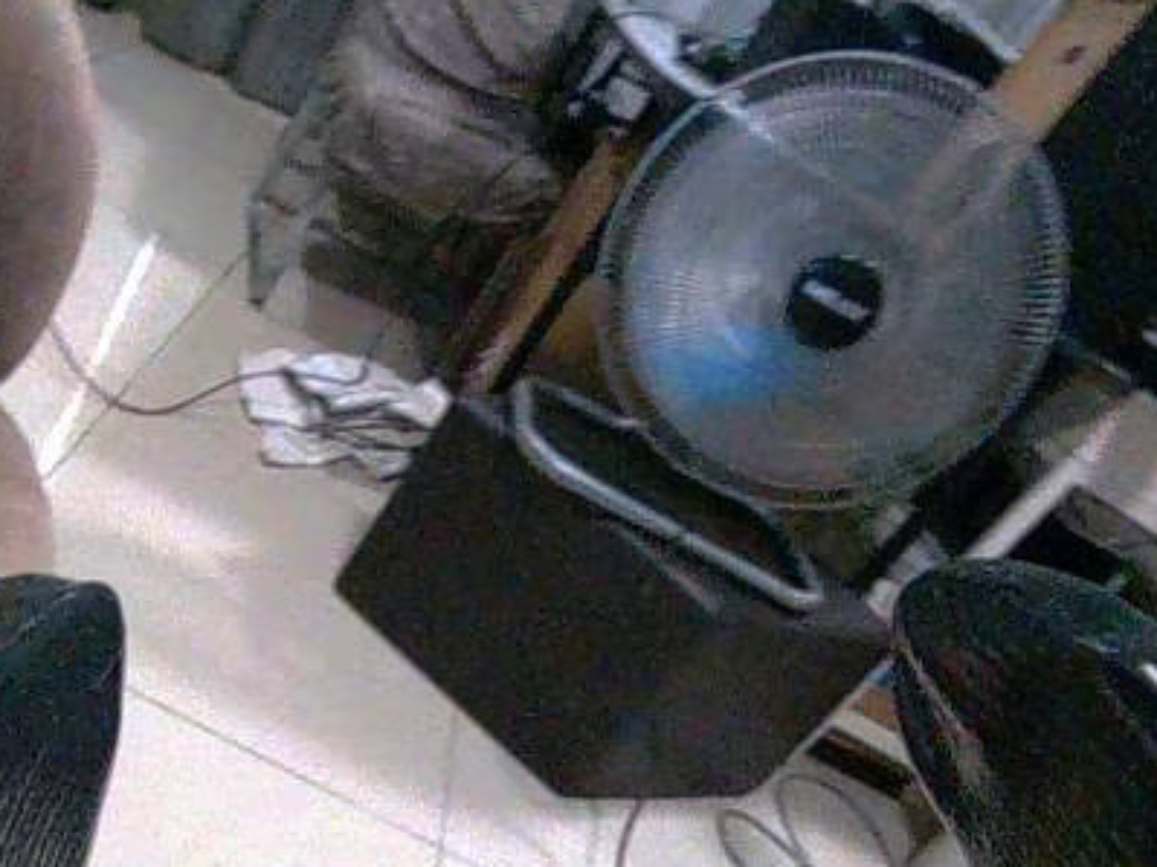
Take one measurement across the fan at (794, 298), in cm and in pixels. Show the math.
Actual size ≈ 46.8 cm
Endpoints: (617, 202), (1005, 413)
Apparent size = √((1005 - 617)² + (413 - 202)²) = 442 px
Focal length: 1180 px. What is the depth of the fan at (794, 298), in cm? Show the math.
Depth = focal length × actual size / apparent size = 1180 × 46.8 / 442 = 124.9 cm
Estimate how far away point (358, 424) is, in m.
1.720
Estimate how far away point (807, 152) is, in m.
1.168
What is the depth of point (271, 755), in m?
1.198
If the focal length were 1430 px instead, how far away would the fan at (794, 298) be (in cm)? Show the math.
Depth = focal length × actual size / apparent size = 1430 × 46.8 / 442 = 151.4 cm
